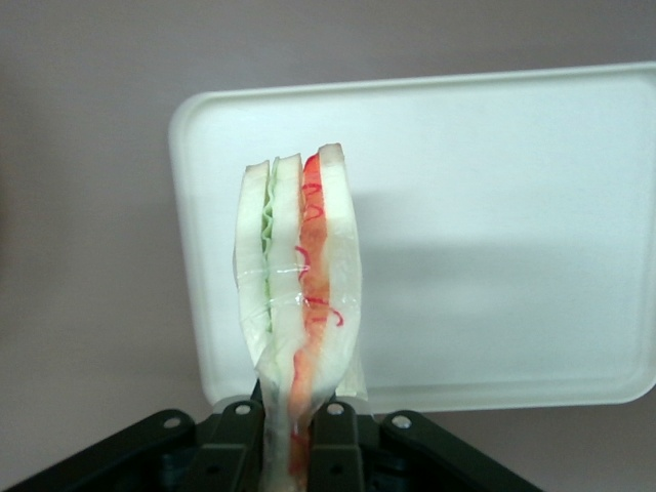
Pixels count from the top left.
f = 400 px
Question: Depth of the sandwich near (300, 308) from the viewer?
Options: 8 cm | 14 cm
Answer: 14 cm

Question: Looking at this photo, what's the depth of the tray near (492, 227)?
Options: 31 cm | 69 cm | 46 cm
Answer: 31 cm

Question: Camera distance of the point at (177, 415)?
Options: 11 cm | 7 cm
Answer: 11 cm

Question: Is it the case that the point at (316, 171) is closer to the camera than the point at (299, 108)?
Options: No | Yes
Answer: Yes

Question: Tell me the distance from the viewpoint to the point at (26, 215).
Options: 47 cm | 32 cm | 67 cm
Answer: 32 cm

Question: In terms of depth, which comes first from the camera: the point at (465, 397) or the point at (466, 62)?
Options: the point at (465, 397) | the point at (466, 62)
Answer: the point at (466, 62)

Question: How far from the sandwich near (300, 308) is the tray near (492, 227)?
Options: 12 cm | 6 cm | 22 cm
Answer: 22 cm

